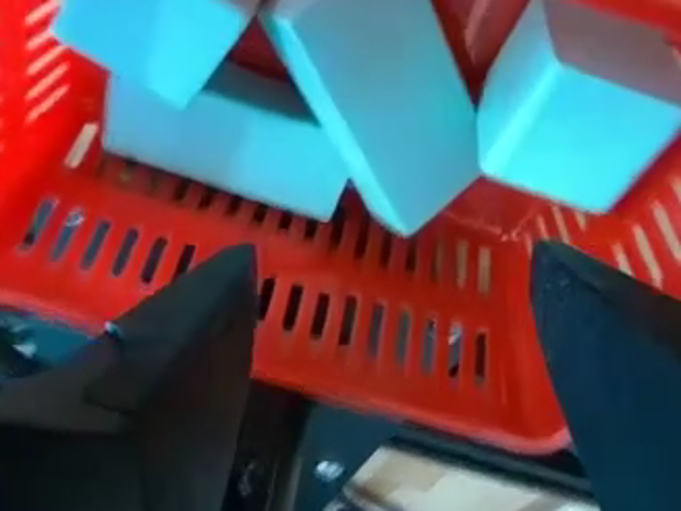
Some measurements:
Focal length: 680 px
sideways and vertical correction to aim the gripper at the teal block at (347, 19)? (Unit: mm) left: 9 and up: 37
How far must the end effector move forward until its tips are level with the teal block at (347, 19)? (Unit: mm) 33
